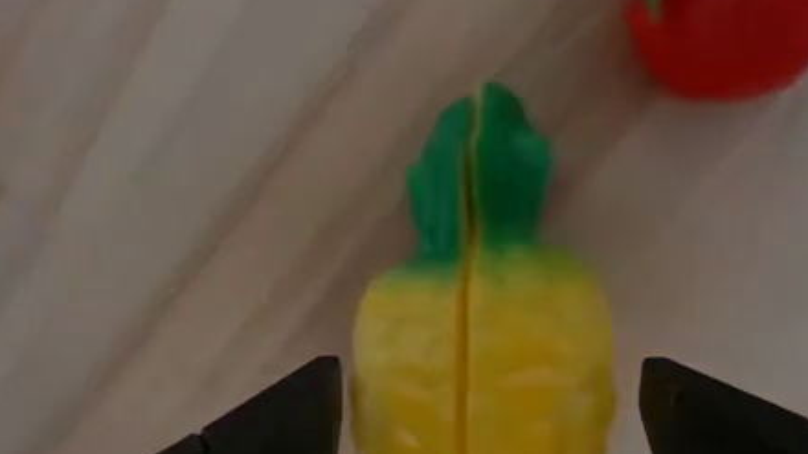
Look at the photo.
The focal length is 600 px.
Q: distance gripper fingertips→the small yellow pineapple?
A: It measures 0.9 in.
Q: Fingertips to the red strawberry: how far?
A: 2.9 in.
